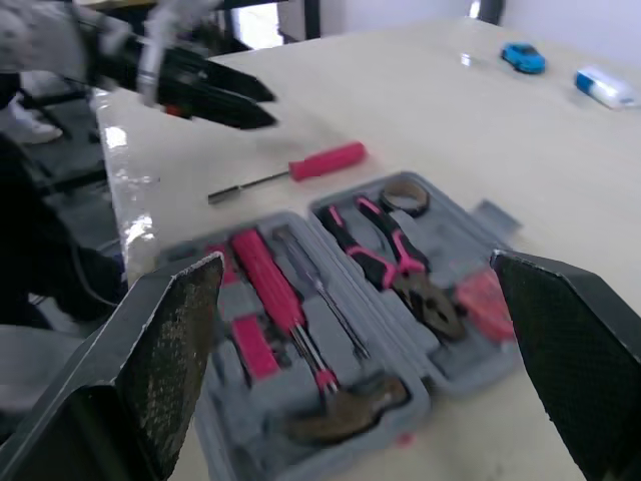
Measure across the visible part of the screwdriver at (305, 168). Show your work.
Real span ≈ 17.0 cm
Edges: (209, 200), (366, 149)
Apparent span = √((366 − 209)² + (200 − 149)²) = 165 px
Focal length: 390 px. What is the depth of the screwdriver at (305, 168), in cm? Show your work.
Distance = focal length × real span ÷ apparent span = 390 × 17.0 ÷ 165 = 40.2 cm
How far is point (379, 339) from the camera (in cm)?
24.4
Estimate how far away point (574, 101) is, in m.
0.540
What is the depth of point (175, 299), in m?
0.071
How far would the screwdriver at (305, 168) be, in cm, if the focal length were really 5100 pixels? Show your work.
Distance = focal length × real span ÷ apparent span = 5100 × 17.0 ÷ 165 = 525.5 cm
